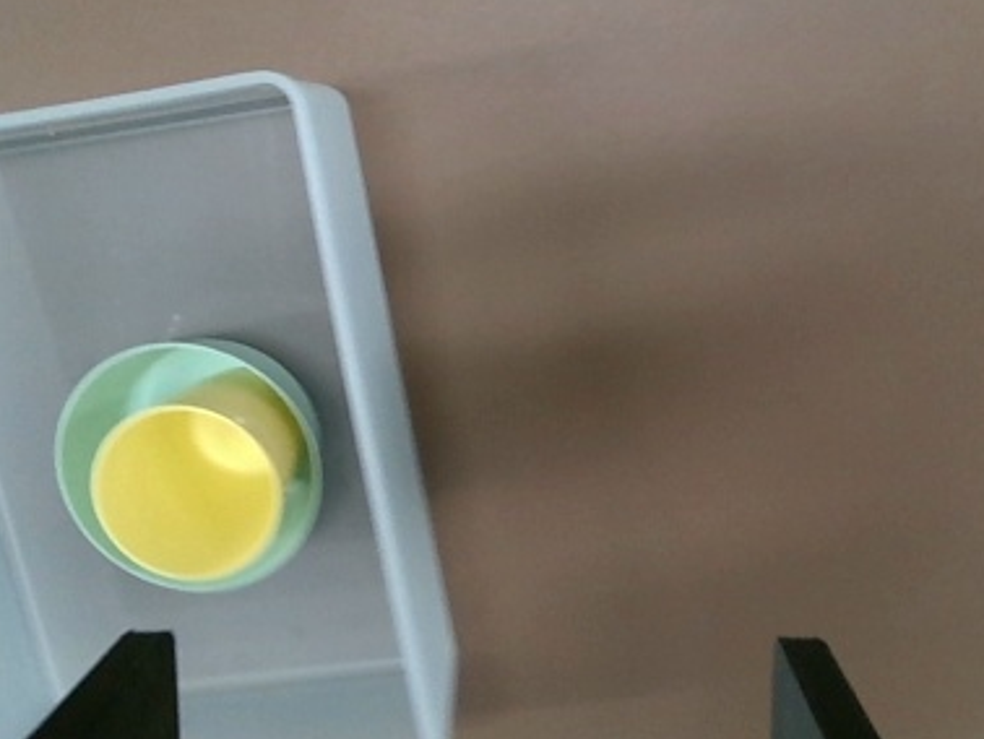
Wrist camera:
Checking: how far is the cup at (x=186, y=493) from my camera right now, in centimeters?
42.9 centimeters
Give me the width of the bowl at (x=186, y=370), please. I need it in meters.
0.118 meters
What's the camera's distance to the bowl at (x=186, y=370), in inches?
18.5 inches
